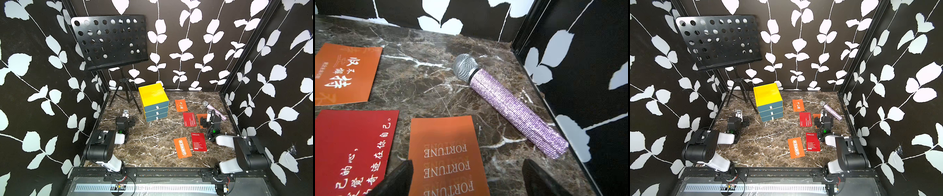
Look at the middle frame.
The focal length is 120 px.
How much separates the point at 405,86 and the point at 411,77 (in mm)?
26

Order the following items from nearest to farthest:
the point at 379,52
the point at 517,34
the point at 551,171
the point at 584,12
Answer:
the point at 551,171 < the point at 379,52 < the point at 584,12 < the point at 517,34

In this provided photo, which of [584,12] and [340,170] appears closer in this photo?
[340,170]

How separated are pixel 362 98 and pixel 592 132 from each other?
45.9 centimetres

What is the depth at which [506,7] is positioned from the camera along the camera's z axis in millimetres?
365

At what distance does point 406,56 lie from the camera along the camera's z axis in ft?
0.858

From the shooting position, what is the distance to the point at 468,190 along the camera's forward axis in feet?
0.491

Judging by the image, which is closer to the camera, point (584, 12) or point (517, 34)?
point (584, 12)

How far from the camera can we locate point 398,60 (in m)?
0.249

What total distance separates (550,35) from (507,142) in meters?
0.350

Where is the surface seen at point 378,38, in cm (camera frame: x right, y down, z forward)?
(-22.5, -13.3, 27.1)

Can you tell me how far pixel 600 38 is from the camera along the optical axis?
26.8 cm

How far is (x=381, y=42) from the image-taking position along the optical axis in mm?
267

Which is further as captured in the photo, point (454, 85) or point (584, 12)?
point (584, 12)

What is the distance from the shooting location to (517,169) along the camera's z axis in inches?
7.23

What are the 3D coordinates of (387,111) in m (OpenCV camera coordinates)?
(-0.134, 0.020, 0.179)

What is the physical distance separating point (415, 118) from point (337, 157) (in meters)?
0.095

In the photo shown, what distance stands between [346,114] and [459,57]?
20.1 centimetres

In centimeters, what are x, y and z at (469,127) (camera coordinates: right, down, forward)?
(-0.4, 4.7, 20.2)

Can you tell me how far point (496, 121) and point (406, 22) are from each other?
14.60 inches

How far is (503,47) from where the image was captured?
1.369ft

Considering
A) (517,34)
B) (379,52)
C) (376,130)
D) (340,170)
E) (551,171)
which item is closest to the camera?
(340,170)

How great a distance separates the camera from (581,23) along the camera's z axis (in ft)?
0.989
